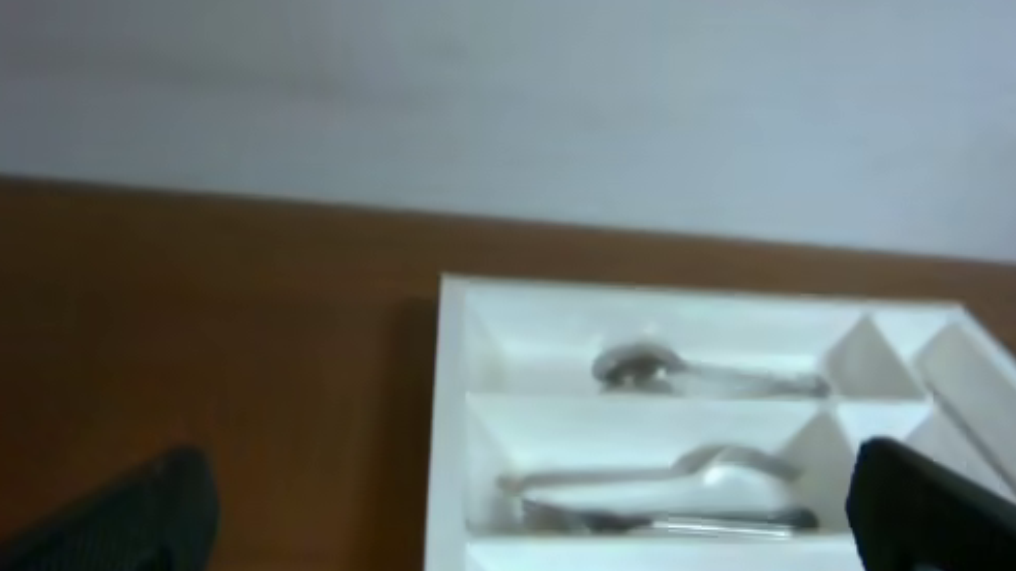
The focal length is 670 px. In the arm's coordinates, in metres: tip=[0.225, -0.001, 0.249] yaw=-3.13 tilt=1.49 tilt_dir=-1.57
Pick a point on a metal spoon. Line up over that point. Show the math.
Metal spoon: at (640, 369)
Spot straight below the gripper: below the image
Gap right in the image: about 0.112 m
Gap up in the image: about 0.326 m
Image right, in the arm's axes = (cos(yaw), sin(yaw)) = (cos(-3.13), sin(-3.13)) = (-1.000, -0.012)
Image up, in the arm's axes = (-sin(yaw), cos(yaw)) = (0.012, -1.000)
Move = gap right * image right + gap up * image up = 0.112 * (-1.000, -0.012) + 0.326 * (0.012, -1.000) = (-0.108, -0.327) m
Target = tip + move = (0.225, -0.001) + (-0.108, -0.327) = (0.117, -0.328) m
Length of the move = sqrt((-0.108)^2 + (-0.327)^2) = 0.344 m
Already lined up (within 0.02 m)? 0.344 >= 0.02, so no
